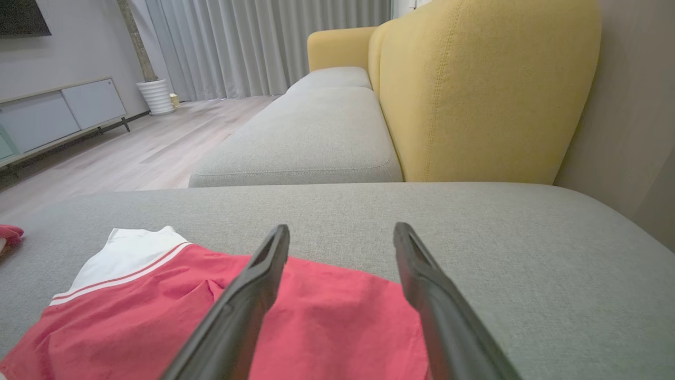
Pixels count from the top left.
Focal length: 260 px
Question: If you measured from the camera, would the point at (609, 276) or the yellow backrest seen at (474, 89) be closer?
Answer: the point at (609, 276)

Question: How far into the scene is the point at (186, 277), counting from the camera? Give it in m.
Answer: 0.272m

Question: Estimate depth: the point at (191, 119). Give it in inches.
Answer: 107.0in

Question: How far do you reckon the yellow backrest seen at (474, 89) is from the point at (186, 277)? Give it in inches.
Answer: 20.9in

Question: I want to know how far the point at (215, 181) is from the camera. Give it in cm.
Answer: 64.6cm

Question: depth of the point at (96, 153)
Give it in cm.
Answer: 197.4cm

